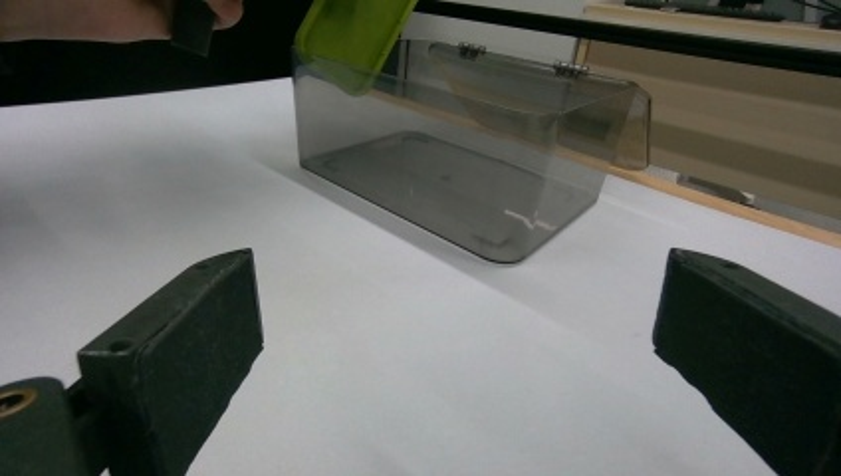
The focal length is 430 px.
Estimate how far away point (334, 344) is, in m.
0.208
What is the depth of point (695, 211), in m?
0.374
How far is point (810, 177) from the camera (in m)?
1.147
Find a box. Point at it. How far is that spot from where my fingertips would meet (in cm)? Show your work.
Where the fingertips would meet: at (454, 262), depth ≈ 11.2 cm
Box: at (439, 133), depth ≈ 26.5 cm
Ahead = object depth - fingertip depth = 26.5 - 11.2 = 15.3 cm
Right of the fingertips ≈ 0.3 cm
Down from the fingertips ≈ -7.0 cm
Straight-line distance = √(ahead² + right² + down²) = √(15.3² + 0.3² + (-7.0)²) = 16.8 cm
